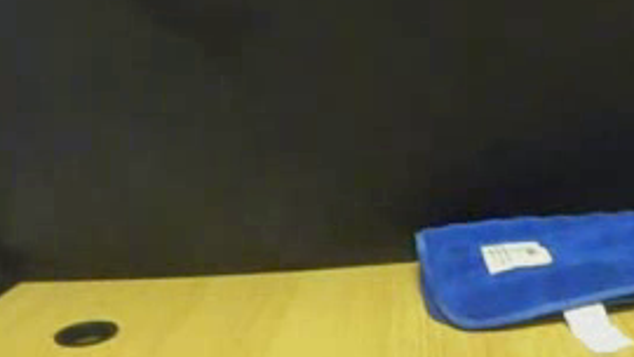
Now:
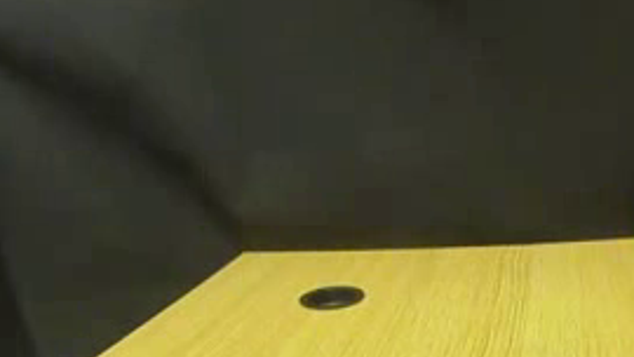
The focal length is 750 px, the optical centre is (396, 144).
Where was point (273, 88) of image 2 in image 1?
[27, 116]
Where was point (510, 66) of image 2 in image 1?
[258, 89]
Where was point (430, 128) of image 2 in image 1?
[182, 154]
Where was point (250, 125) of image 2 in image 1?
[7, 155]
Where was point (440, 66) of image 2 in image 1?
[187, 90]
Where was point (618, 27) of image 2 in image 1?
[369, 44]
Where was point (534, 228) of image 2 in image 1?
[296, 256]
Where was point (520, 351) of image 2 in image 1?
out of view
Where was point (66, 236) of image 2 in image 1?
out of view
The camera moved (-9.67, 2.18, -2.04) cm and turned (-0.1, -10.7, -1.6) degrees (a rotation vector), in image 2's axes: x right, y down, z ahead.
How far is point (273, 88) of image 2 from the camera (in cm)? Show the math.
Match in image 1: (27, 116)
Lens distortion: too large to triangulate
Depth ≈ 69.5 cm
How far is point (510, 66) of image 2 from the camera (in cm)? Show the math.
Match in image 1: (258, 89)
Lens distortion: too large to triangulate
Depth ≈ 65.1 cm
